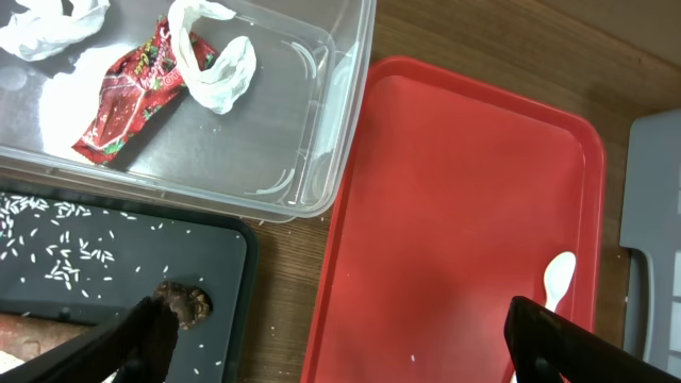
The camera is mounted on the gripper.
Q: How far in front of the end effector tip, along its axis, is the red wrapper? Round it. Use a full sentence.
A: Along the tool axis, the red wrapper sits beyond the tool tip by 21cm.
Q: The red wrapper sideways from the fingers: how far? Round it. Use a full sentence.
A: For the fingers to line up with the red wrapper, the hand should shift 16cm to the left.
Q: Could you tell me how far to the left or right the white tissue seen at column 218, row 84 is from the fingers? Round it. Use a full sentence.
A: I need to move sideways to line up with the white tissue seen at column 218, row 84, and the move is 10cm to the left.
